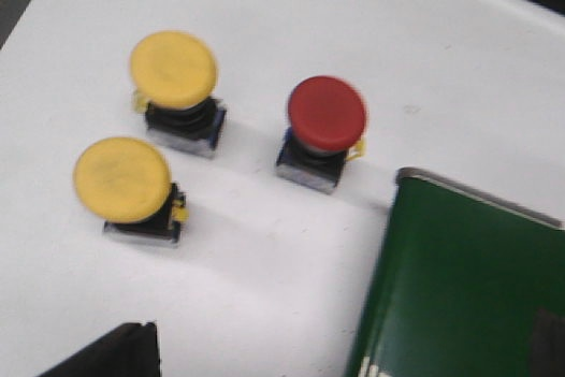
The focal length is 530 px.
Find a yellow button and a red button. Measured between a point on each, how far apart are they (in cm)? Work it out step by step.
Yellow button: pixel (122, 179), depth ≈ 22.0 cm
Red button: pixel (328, 117), depth ≈ 24.6 cm
Offset across the image ≈ 9.0 cm
Depth offset = 24.6 − 22.0 = 2.6 cm
Straight-line distance = √(offset across the image² + depth offset²) = √(9.0² + 2.6²) = 9.4 cm
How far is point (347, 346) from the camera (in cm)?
29.1
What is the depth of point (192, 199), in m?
0.298
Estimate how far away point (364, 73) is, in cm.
33.6
